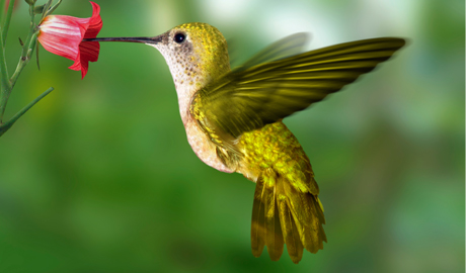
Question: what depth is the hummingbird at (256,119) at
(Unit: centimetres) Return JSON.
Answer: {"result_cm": 14.6}

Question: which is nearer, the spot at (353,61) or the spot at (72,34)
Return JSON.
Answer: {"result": "spot at (353,61)"}

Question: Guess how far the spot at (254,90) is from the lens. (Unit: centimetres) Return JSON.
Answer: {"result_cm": 14.4}

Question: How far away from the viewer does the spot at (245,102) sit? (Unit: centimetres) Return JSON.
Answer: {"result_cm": 14.7}

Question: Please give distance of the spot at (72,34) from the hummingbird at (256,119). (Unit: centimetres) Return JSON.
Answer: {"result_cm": 6.1}

